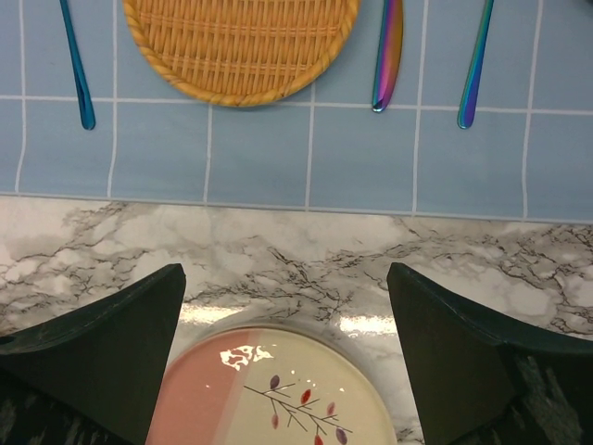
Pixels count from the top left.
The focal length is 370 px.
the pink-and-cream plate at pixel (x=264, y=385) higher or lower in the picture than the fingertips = lower
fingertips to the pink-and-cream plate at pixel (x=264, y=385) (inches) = 7
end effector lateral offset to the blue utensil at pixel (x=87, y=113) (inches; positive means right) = -7
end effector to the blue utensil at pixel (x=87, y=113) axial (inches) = 7
